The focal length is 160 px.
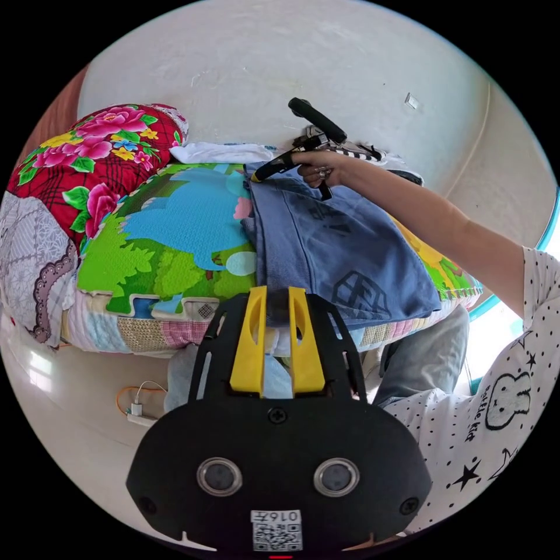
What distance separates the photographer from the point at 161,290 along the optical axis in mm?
179

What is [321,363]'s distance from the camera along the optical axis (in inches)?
2.70

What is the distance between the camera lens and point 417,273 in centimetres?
25.6

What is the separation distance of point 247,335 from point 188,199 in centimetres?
35.5

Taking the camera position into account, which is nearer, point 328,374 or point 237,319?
point 328,374

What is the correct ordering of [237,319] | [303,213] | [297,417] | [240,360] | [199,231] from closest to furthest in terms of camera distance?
[297,417] < [240,360] < [237,319] < [199,231] < [303,213]

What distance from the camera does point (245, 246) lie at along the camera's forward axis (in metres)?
0.248

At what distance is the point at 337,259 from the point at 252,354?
22.2 centimetres

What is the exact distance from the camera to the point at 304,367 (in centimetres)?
6.7

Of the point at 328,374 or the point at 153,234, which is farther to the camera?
the point at 153,234

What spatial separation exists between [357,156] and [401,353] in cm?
86.8

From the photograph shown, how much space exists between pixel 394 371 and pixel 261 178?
693 millimetres

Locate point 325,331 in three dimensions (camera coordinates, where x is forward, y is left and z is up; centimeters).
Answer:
(8.5, -2.4, -2.5)

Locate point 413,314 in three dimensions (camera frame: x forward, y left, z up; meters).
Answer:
(0.222, -0.225, -0.049)

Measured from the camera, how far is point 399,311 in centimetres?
22.2

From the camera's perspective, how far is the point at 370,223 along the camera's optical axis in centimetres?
32.1

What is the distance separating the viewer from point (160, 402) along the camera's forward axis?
49.3cm

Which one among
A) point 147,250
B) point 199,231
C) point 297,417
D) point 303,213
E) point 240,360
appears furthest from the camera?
point 303,213

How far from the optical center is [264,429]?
4.1cm

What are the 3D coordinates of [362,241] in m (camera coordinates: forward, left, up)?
(0.290, -0.158, 0.085)

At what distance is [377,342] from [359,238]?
0.207m

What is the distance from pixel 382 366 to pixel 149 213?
933mm

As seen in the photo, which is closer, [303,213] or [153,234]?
[153,234]
